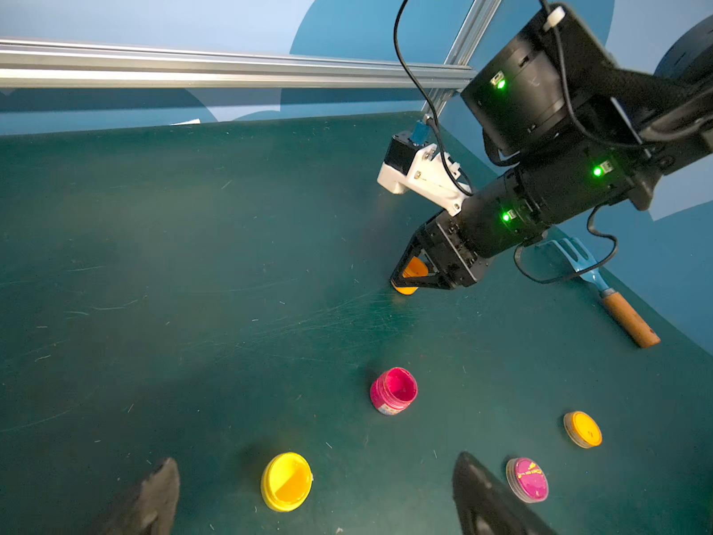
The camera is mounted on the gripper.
Swinging the camera to the left, is the magenta lid near (529, 474) lost from view earlier or later than the middle of the current shot?
A) later B) earlier
-> B
Which gripper side, left or right, should face away from the orange-yellow lid near (585, 428) for a sideways push, as the camera sees it?
A) right B) left
-> B
Would taping a card over the left half of the image leave the magenta lid near (529, 474) mostly uncovered?
A) no B) yes
-> B
